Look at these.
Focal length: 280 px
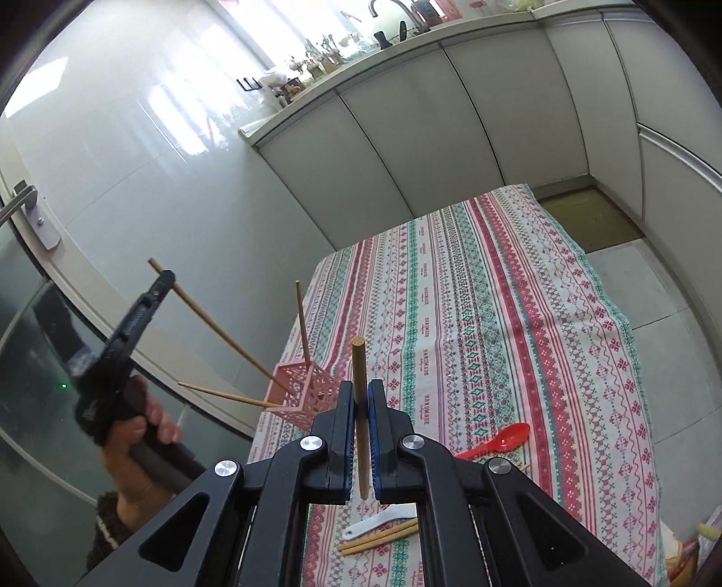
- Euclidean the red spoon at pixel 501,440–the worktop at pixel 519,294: 0.22 meters
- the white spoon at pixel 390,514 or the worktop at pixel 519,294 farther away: the worktop
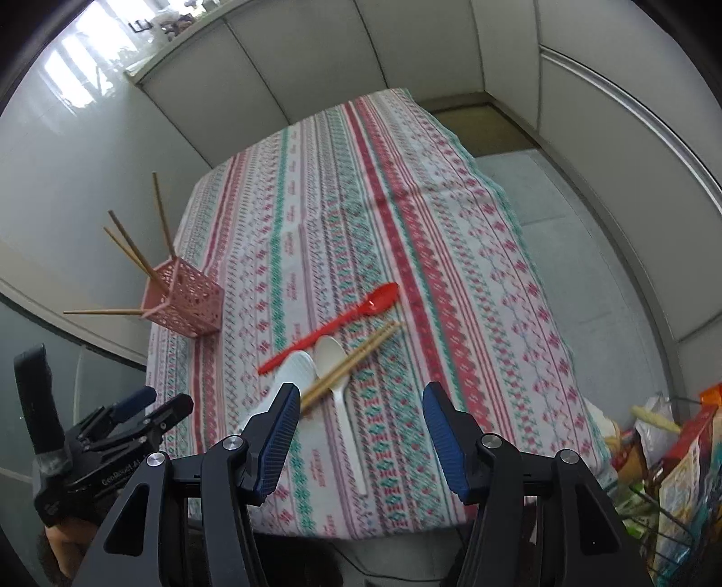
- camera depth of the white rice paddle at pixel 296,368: 0.29 meters
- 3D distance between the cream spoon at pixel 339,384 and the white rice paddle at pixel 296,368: 0.05 meters
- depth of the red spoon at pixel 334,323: 0.31 meters
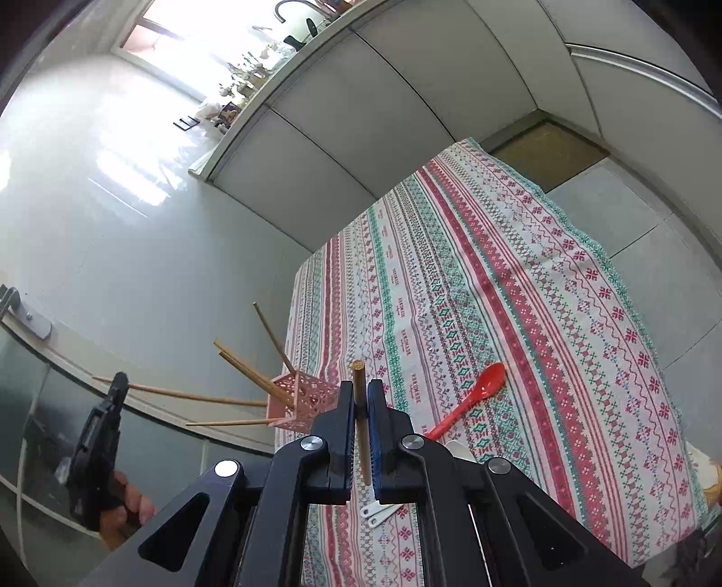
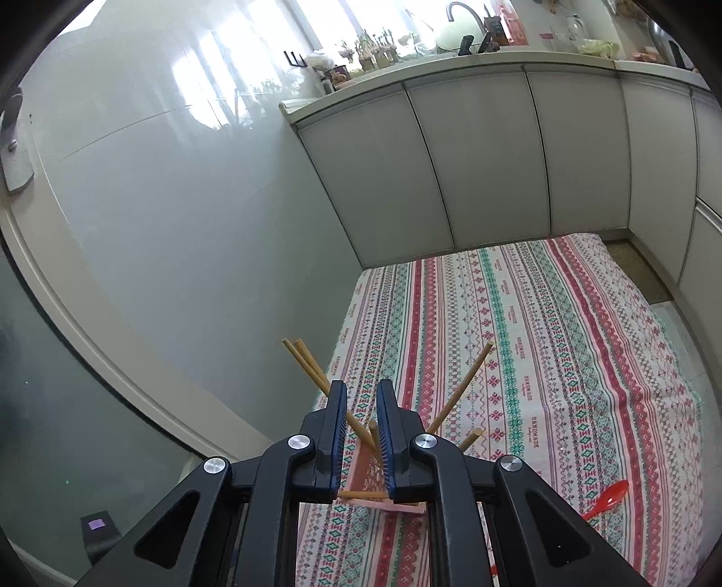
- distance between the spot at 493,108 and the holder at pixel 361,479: 0.99 meters
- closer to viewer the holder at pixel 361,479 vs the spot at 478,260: the holder at pixel 361,479
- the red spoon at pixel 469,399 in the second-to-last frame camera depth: 0.29 meters
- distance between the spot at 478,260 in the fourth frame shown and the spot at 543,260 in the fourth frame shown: 0.15 meters
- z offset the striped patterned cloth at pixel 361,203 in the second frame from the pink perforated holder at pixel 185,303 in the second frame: 0.05 meters
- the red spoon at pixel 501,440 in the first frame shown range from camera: 0.26 meters
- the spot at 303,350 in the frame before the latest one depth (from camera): 0.59 meters
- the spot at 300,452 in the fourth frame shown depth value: 0.07 meters
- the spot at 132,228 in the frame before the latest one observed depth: 0.60 meters
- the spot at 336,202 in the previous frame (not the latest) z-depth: 1.09 meters
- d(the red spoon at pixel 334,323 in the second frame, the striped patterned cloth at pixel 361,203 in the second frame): 0.17 meters
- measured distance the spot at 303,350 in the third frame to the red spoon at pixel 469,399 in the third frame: 0.39 meters
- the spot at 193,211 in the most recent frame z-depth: 0.45 meters
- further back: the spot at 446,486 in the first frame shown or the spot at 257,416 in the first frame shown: the spot at 257,416 in the first frame shown
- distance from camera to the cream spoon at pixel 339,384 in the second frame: 0.27 meters
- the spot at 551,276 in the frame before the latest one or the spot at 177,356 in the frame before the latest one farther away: the spot at 177,356 in the frame before the latest one
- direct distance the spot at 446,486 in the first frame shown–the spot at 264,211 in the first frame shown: 1.04 meters
